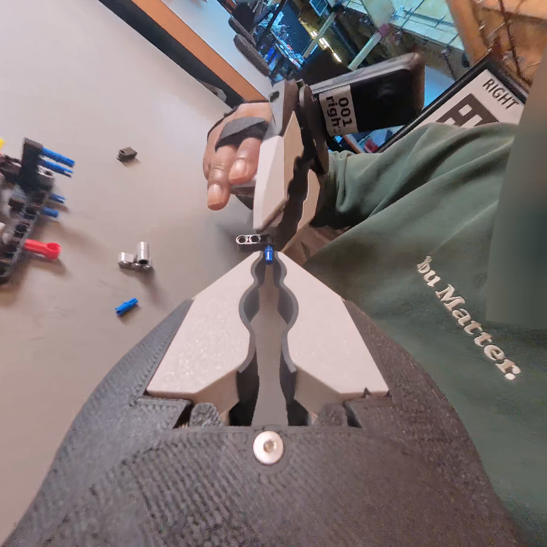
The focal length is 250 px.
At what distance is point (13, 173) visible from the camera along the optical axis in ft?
0.525

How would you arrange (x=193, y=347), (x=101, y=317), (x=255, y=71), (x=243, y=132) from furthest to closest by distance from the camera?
(x=255, y=71)
(x=243, y=132)
(x=101, y=317)
(x=193, y=347)

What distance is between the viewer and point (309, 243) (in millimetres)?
453

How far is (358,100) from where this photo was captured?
0.212m

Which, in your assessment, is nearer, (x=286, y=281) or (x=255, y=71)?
(x=286, y=281)

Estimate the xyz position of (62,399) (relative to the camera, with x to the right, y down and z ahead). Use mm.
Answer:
(-105, 63, 121)

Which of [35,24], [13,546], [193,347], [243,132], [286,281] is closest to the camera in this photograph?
[13,546]

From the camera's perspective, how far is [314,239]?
480mm

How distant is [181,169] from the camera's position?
1.006ft

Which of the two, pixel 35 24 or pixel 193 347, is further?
pixel 35 24

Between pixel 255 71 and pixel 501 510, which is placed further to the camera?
pixel 255 71

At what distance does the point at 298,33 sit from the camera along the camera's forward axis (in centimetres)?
472.6

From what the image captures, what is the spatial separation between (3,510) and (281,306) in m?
0.133

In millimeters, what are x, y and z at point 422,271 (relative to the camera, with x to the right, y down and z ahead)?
(158, -1, 266)

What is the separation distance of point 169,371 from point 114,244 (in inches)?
6.33

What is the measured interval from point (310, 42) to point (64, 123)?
6478 millimetres

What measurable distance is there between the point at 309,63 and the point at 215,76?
0.830 metres

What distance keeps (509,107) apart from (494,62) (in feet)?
0.377

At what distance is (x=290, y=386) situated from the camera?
7.6 cm

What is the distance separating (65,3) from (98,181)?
355 mm

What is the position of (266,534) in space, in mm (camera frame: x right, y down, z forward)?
(-1, 42, 39)

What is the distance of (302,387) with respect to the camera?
69 millimetres

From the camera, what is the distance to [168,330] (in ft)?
0.267
